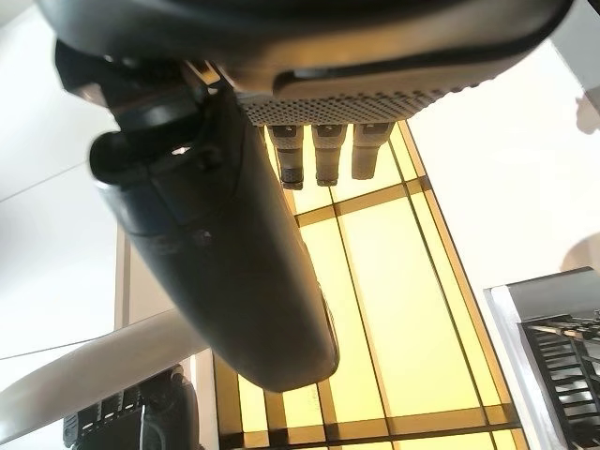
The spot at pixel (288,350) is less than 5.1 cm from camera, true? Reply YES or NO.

NO.

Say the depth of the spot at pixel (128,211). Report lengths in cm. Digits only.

5.2

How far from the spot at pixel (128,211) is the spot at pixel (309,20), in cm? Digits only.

4.3

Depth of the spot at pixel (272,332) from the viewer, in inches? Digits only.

2.7

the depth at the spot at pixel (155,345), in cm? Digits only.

16.0

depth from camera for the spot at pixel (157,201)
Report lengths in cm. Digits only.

5.0

